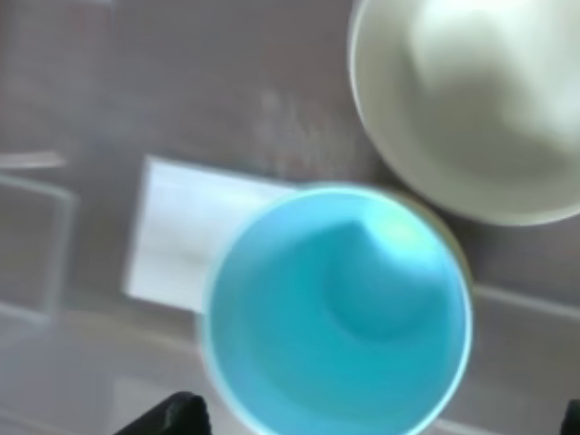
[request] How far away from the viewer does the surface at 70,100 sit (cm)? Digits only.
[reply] 33.5
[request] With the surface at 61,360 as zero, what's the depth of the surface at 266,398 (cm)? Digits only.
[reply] -15.3
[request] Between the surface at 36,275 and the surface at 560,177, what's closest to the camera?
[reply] surface at 560,177
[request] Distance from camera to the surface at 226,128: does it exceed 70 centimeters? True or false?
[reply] false
